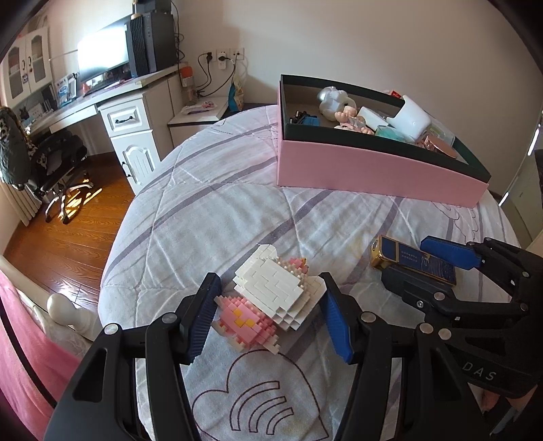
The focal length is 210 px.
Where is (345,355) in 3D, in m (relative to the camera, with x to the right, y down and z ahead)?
(0.030, 0.050, 0.064)

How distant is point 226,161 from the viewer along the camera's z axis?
0.657 ft

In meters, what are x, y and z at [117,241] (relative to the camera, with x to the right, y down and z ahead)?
(-0.122, 0.015, 0.139)

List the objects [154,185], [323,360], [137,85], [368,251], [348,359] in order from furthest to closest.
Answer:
[137,85], [154,185], [368,251], [323,360], [348,359]

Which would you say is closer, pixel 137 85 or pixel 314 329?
pixel 314 329

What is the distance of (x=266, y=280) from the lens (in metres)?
0.092

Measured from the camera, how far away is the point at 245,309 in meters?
0.090

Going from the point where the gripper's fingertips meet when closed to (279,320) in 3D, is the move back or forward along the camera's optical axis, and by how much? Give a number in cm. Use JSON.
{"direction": "back", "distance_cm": 4.4}

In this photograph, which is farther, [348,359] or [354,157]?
[354,157]

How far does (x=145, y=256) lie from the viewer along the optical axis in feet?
0.417

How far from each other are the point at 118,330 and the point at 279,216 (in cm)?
12.8

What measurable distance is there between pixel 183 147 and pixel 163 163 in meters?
0.034

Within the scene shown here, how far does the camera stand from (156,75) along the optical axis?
71.7cm

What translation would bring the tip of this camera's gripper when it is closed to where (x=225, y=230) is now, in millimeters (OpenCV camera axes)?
(-29, -30, 15)

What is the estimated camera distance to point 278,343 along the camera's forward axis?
98mm

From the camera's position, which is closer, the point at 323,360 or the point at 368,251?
the point at 323,360

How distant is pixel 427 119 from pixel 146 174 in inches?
48.59

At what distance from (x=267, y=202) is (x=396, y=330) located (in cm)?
12.9

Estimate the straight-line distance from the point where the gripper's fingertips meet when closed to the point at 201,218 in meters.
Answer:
0.065

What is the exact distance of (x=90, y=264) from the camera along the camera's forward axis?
0.855 m

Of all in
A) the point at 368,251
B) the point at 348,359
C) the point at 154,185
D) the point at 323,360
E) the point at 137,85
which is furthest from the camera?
the point at 137,85

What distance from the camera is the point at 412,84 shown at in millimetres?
947

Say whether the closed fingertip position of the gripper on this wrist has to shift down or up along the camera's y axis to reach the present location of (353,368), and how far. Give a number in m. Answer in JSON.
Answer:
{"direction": "down", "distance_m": 0.045}

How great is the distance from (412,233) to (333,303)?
12.1cm

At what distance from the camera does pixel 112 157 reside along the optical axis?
1.509 meters

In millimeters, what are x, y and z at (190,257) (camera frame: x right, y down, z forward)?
(-50, 23, 129)

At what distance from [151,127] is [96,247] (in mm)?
768
